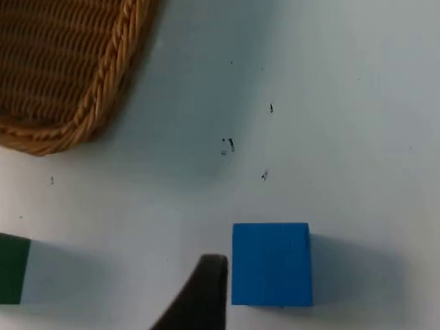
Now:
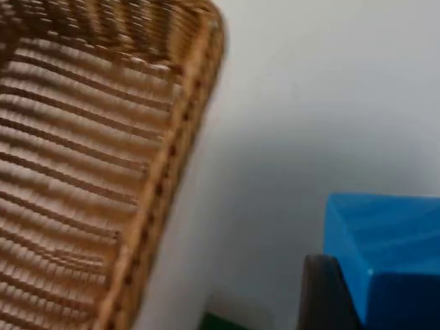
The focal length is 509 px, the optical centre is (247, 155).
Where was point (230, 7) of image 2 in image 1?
out of view
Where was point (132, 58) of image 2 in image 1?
out of view
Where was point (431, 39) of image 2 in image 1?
out of view
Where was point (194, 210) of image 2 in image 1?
out of view
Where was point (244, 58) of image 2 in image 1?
out of view
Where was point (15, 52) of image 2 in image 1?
out of view
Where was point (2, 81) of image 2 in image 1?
out of view
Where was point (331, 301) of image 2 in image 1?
on the gripper
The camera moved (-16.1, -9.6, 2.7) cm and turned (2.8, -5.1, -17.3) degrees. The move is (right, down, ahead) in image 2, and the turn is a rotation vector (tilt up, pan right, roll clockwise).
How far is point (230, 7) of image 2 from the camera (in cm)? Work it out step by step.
Match in image 1: out of view, so can't triangulate
Estimated depth ≈ 50.8 cm
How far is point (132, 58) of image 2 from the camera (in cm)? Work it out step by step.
Match in image 1: out of view, so can't triangulate
Estimated depth ≈ 46.9 cm
